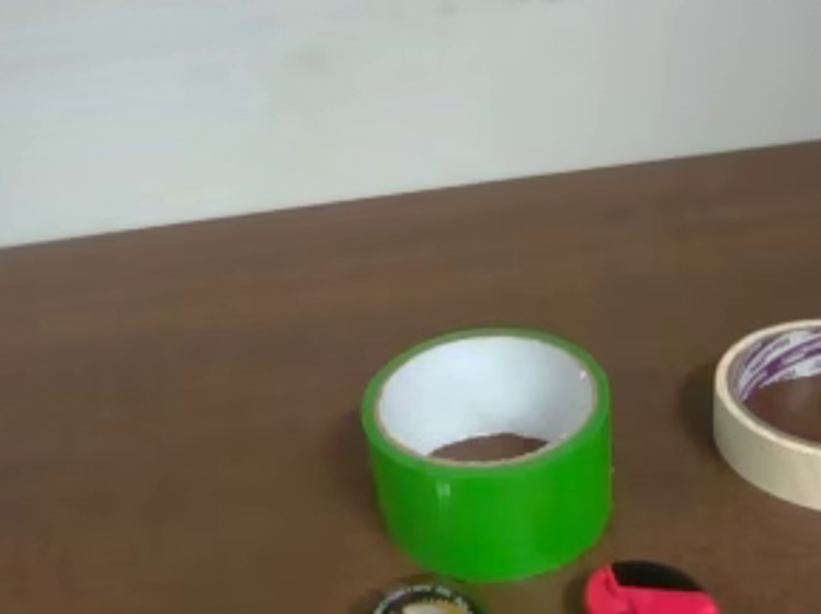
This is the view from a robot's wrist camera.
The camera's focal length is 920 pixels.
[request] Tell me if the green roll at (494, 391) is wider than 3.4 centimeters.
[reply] yes
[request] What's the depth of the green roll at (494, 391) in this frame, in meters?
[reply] about 0.379 meters
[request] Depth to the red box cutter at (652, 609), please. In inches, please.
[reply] about 11.2 inches
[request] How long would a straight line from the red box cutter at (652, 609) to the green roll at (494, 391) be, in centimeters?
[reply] about 11.9 centimeters
